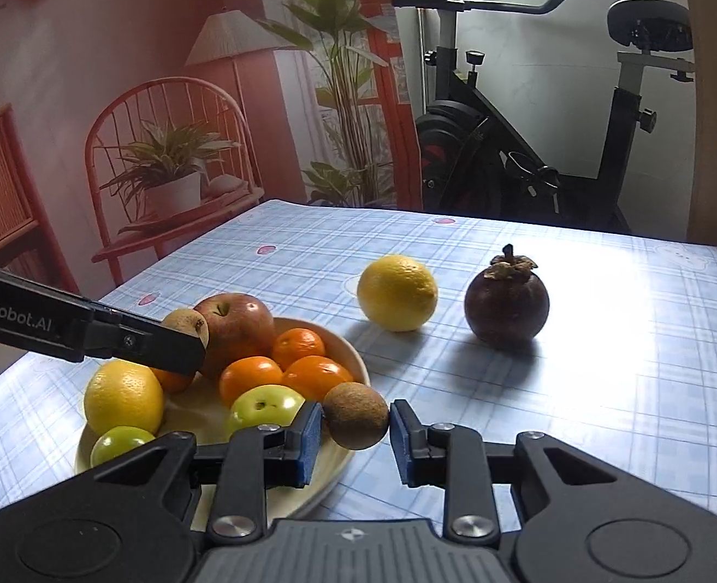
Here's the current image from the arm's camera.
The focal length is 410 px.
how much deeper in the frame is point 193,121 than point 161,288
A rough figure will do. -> Around 0.38 m.
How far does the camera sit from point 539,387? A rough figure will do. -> Around 0.23 m.
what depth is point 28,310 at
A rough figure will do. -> Around 0.09 m.
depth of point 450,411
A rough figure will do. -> Around 0.23 m.
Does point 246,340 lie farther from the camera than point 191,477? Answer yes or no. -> Yes.
